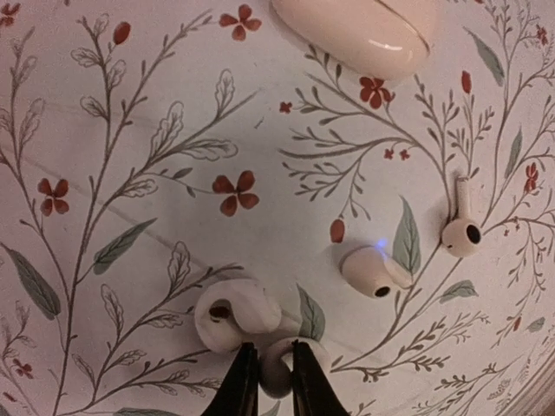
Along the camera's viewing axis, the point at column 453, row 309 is 115 millimeters out.
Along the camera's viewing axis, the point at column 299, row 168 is 92 millimeters out.
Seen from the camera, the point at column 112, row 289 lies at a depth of 88 millimeters.
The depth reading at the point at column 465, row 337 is 120 millimeters.
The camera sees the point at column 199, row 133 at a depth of 85 millimeters.
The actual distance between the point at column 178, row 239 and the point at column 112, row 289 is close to 31 millimeters.
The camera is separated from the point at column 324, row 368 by 103 millimeters.
